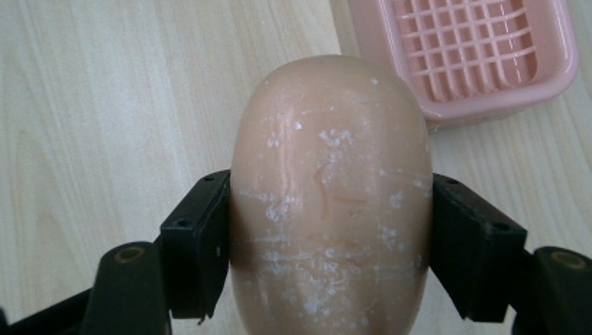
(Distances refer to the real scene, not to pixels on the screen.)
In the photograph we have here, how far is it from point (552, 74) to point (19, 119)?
0.26 meters

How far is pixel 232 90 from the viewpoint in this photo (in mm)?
166

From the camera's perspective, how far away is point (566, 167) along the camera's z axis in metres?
0.17

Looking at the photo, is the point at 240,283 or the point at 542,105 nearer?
the point at 240,283

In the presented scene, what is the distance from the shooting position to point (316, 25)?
170mm

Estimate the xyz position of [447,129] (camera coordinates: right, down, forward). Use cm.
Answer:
(8.1, -2.0, 16.8)

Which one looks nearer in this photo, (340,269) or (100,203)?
(340,269)

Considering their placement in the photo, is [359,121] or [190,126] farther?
[190,126]

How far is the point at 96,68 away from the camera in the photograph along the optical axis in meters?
0.16

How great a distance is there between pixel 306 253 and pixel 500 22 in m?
0.16

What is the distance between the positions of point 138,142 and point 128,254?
0.368ft

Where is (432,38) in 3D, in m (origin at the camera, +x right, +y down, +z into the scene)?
(0.066, -0.062, 0.152)

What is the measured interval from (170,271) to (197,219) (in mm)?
12

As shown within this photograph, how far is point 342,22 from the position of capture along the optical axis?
17.0 centimetres

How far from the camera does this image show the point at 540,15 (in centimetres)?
14.6

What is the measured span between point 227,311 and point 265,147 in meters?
0.12

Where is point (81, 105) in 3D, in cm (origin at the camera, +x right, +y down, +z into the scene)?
(-11.1, -3.2, 16.2)

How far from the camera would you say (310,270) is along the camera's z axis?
2.74 inches

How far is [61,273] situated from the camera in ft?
0.51

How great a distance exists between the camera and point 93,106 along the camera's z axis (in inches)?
6.40
